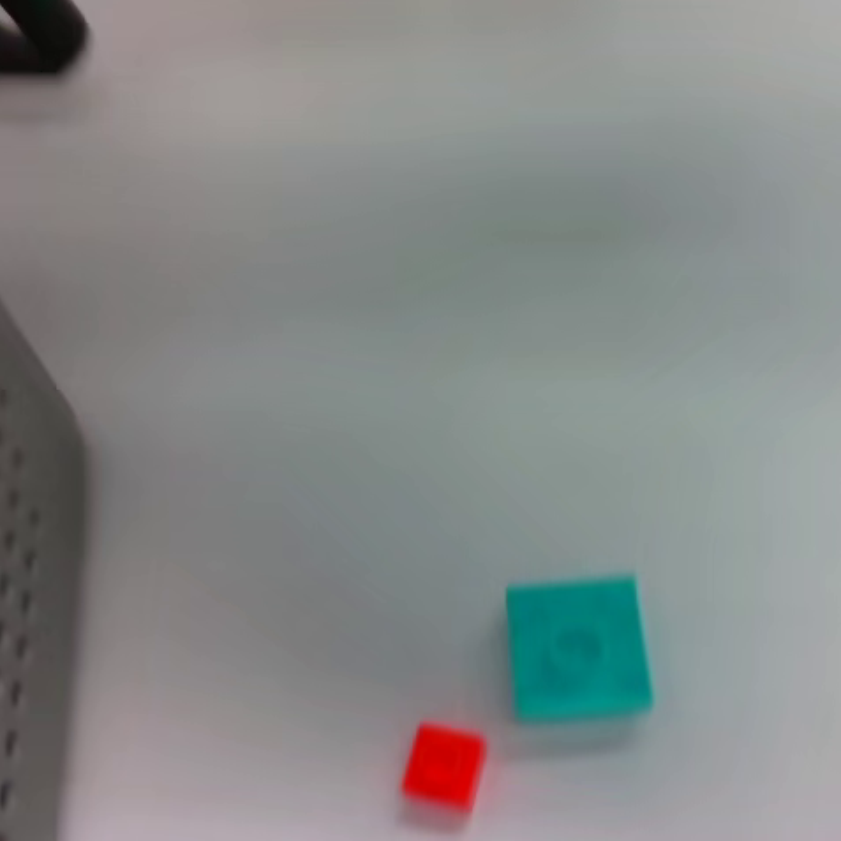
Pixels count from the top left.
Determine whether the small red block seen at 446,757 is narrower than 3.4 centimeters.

yes

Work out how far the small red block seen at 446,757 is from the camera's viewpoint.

Its depth is about 24.5 centimeters.

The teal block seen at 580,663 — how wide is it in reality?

The teal block seen at 580,663: about 3.1 centimeters.

